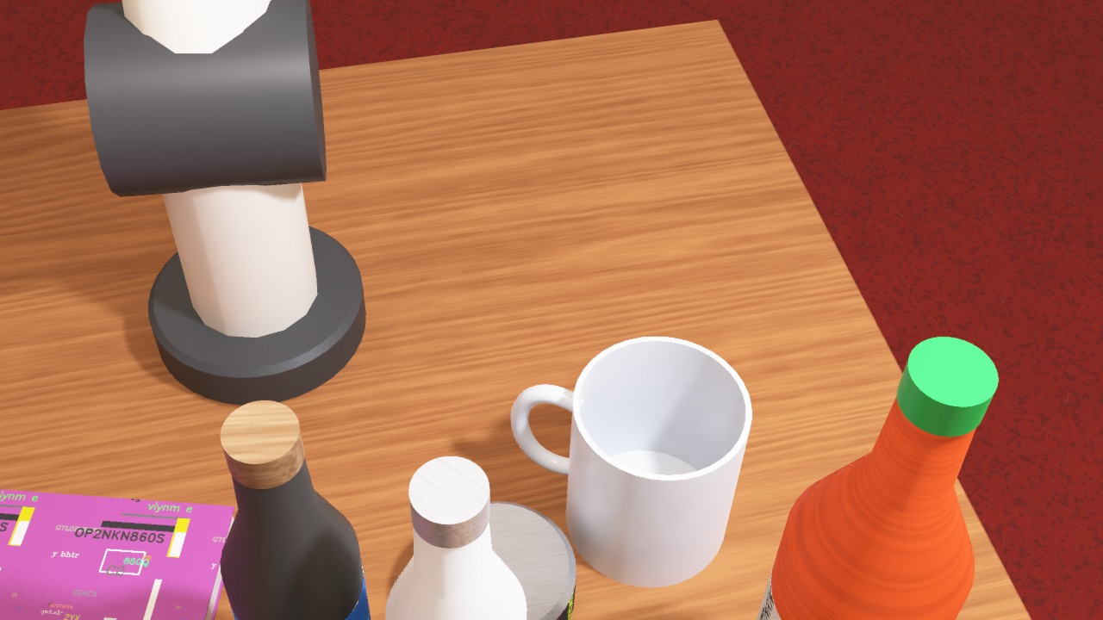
Question: Find how much deeper the spot at pixel column 90, row 217 is than the mug at column 654, row 432 in this image. Use a full sentence.
Answer: The range offset of the spot at pixel column 90, row 217 beyond the mug at column 654, row 432 is 134 mm.

Question: Range to the bottle at column 284, row 527? Use a full sentence.
Answer: The bottle at column 284, row 527 appears at a camera distance of 527 mm.

Question: the spot at pixel column 522, row 398 further than 490 mm from cam
Answer: Yes

